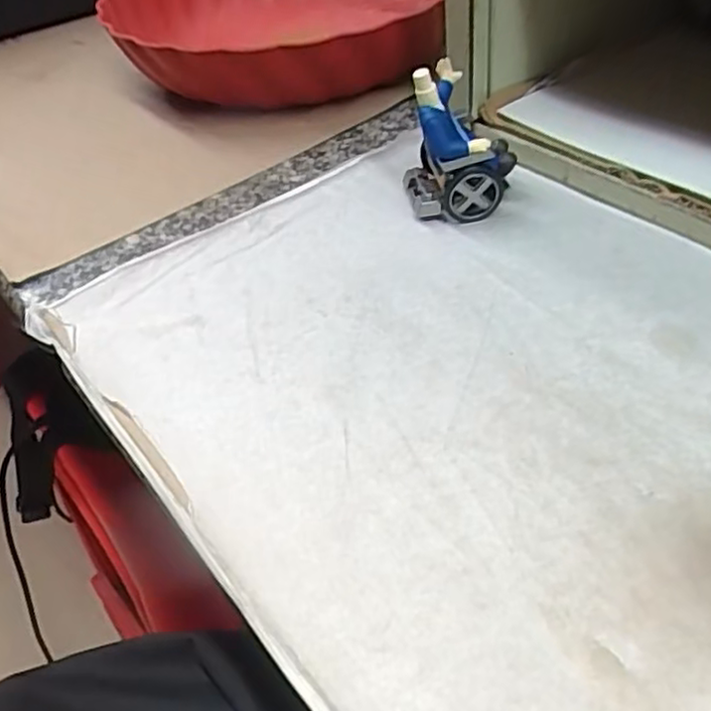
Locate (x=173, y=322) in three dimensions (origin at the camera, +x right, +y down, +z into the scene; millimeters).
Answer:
(-77, -14, 294)

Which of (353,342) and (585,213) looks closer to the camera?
(353,342)

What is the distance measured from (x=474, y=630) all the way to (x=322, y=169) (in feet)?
0.819

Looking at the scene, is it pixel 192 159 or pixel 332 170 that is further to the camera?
pixel 192 159

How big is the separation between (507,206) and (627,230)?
5.4 centimetres

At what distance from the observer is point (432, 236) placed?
12.52 inches

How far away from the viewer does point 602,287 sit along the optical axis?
0.278m

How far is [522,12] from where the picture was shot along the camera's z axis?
334 mm

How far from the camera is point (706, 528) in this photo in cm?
20.0

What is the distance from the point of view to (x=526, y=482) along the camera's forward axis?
0.217 metres

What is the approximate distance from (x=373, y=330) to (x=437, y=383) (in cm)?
3.8

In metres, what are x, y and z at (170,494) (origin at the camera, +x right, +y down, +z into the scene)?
(-0.063, 0.047, 0.234)

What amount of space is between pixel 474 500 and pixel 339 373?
72mm

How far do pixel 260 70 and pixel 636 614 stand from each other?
0.320 meters

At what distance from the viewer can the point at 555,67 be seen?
0.368 metres

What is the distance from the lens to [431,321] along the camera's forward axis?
0.278 metres

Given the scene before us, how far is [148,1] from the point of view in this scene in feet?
1.670

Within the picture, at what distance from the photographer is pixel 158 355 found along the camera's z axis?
0.280 m

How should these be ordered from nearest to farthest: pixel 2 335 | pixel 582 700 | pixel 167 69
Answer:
pixel 582 700
pixel 167 69
pixel 2 335

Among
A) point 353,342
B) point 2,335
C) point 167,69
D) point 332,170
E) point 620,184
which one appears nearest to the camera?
point 353,342

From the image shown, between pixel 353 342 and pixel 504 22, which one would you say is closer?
pixel 353 342

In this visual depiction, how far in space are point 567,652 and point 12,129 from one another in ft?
1.602

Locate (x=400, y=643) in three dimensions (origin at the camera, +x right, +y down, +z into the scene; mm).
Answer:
(12, 78, 186)
